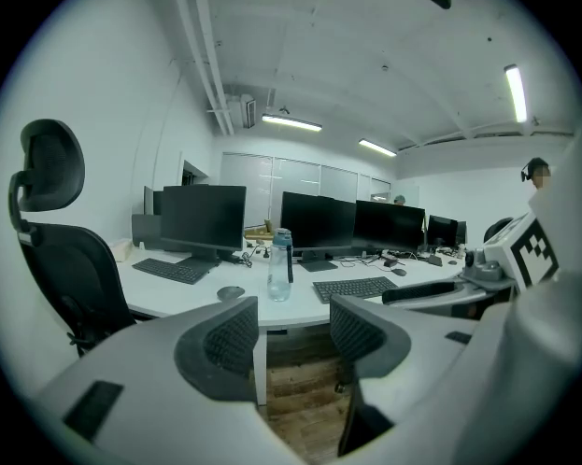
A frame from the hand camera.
Is distance camera to the mouse seen at <231, 293> smaller than 30 centimetres?
(A) No (B) Yes
Answer:
(A) No
Relative to the camera, is pixel <398, 127> nearer than pixel <311, 310>?
(A) No (B) Yes
Answer:
(A) No
Would you say pixel <260, 178> lies more than 200 centimetres from where the camera is?
(A) Yes (B) No
Answer:
(A) Yes
Checking: how far is pixel <335, 280> from my camera right now?
(A) 68 centimetres (B) 99 centimetres (C) 47 centimetres
Answer:
(A) 68 centimetres
Along the viewing direction, how far away is pixel <210, 160>?
(A) 505 centimetres (B) 265 centimetres (C) 960 centimetres (D) 1826 centimetres
Answer:
(B) 265 centimetres
